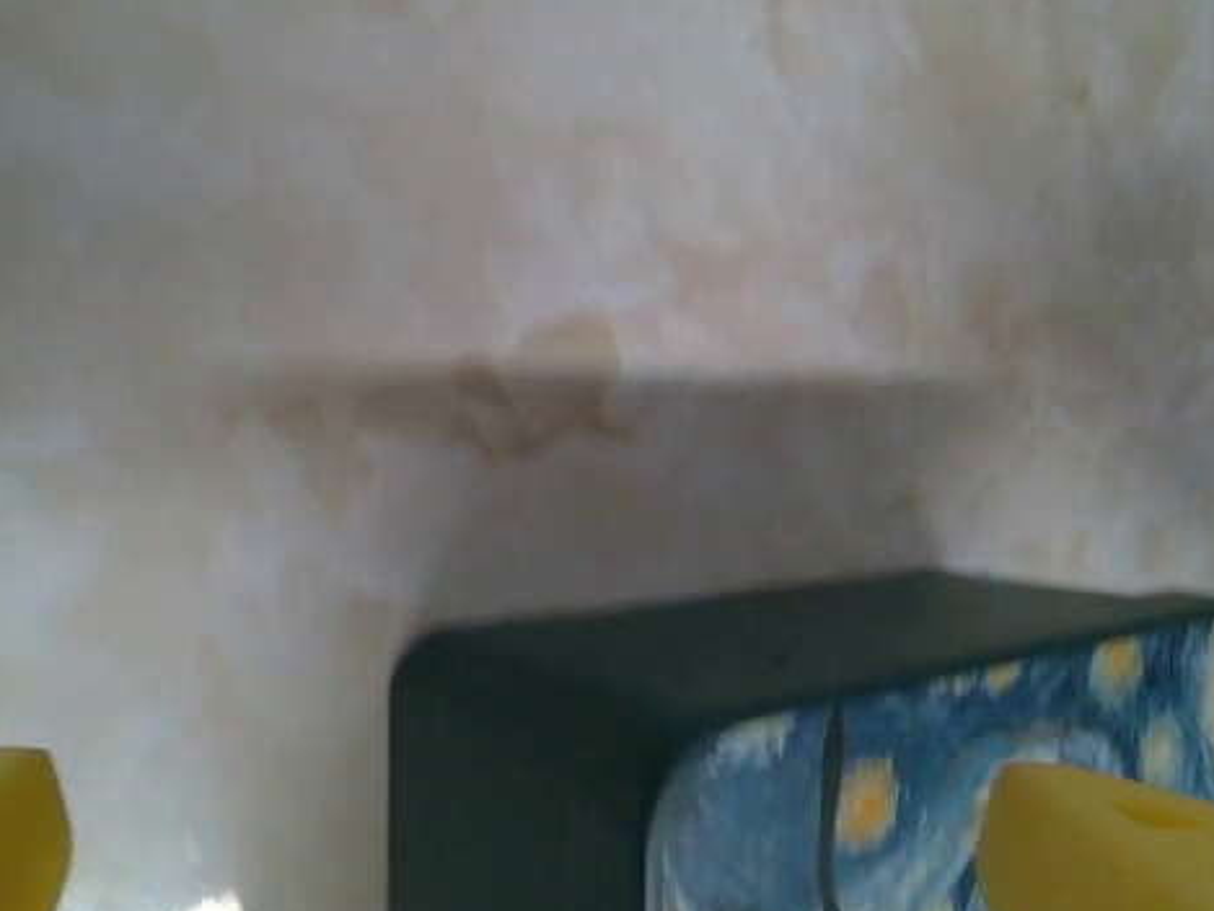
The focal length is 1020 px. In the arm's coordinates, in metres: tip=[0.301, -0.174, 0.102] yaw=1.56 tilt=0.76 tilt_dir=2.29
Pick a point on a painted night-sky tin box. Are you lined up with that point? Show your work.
Painted night-sky tin box: pixel (684, 826)
Spot straight below the gripper: (209, 650)
Offset right in the image ≈ 0.033 m
Offset up in the image ≈ -0.013 m
Image right, in the arm's axes = (cos(yaw), sin(yaw)) = (cos(1.56), sin(1.56)) = (0.011, 1.000)
Image up, in the arm's axes = (-sin(yaw), cos(yaw)) = (-1.000, 0.011)
Move = offset right × image right + offset up × image up = 0.033 × (0.011, 1.000) + (-0.013) × (-1.000, 0.011) = (0.013, 0.033) m
New position = tip + move = (0.301, -0.174) + (0.013, 0.033) = (0.314, -0.141) m
Distance to move = √(0.013² + 0.033²) = 0.035 m
Lined up (within 0.02 m)? 0.035 ≥ 0.02, so no
